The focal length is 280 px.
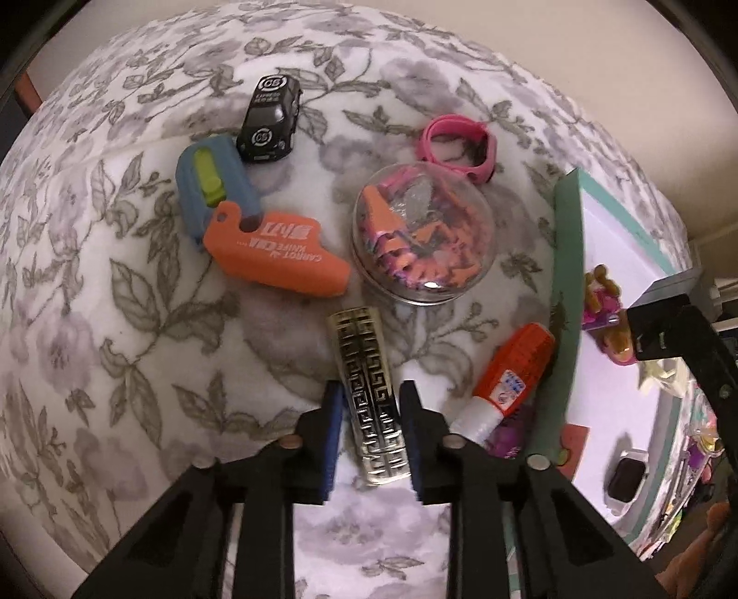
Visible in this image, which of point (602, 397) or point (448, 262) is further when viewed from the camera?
point (602, 397)

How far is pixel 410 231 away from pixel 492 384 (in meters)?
0.083

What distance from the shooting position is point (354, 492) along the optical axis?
0.123m

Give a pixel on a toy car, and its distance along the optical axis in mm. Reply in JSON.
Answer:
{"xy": [270, 120], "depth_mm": 126}

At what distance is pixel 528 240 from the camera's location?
162mm

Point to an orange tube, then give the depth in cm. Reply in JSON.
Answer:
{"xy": [512, 369], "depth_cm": 12.7}

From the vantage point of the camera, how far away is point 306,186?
14.3cm

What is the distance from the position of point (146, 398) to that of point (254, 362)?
0.225 ft

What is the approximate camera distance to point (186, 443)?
0.113 m

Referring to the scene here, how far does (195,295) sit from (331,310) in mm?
71

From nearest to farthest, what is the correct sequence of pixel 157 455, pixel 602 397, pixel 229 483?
pixel 229 483 → pixel 157 455 → pixel 602 397

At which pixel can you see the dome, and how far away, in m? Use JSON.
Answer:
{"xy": [422, 237], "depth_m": 0.121}

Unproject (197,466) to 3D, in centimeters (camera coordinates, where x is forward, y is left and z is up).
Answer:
(6.3, 4.9, -4.4)

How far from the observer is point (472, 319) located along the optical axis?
0.481 feet

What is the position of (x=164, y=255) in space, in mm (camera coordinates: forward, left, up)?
(125, 112, 34)

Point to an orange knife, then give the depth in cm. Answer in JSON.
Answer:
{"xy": [277, 251], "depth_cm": 11.3}

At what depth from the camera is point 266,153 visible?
13.3cm

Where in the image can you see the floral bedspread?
[116,300]

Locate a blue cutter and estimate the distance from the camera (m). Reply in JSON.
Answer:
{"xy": [215, 184], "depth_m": 0.118}

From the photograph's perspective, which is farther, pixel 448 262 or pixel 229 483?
pixel 448 262

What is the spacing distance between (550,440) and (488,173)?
157 millimetres

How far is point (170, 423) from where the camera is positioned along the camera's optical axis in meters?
0.113

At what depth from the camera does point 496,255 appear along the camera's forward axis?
156 millimetres
